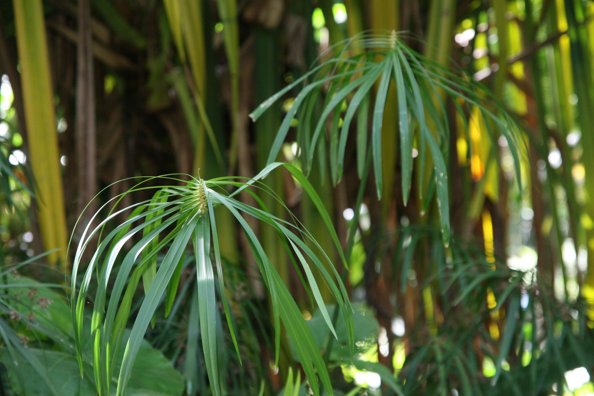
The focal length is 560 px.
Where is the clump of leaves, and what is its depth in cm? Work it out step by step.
Pixel: (412, 111)
Opposite edges: (267, 99), (516, 135)
Size in pixels = √((516 − 267)² + (135 − 99)²) = 252 px
Real size ≈ 30.0 cm
Distance = focal length × real size ÷ size in pixels = 560 × 30.0 ÷ 252 = 66.7 cm
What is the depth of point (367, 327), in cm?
87.5
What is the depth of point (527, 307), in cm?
91.6
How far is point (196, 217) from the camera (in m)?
0.503
